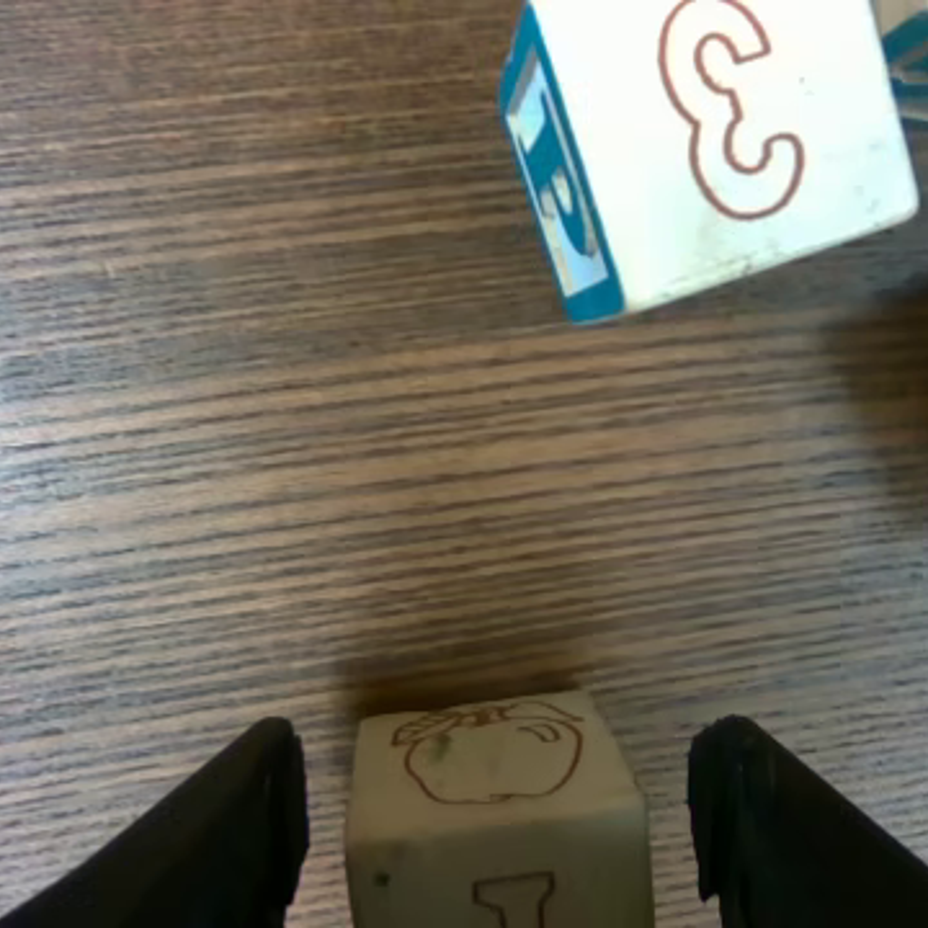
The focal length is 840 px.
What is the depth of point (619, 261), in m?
0.077
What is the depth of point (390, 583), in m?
0.110
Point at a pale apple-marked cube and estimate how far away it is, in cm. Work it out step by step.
Pixel: (496, 841)
Edge pixels: (351, 810), (645, 810)
Size in pixels = 645 - 351 = 294 px
Actual size ≈ 3.0 cm
Depth = focal length * actual size / size in pixels = 840 * 3.0 / 294 = 8.6 cm
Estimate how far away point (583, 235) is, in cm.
8.5
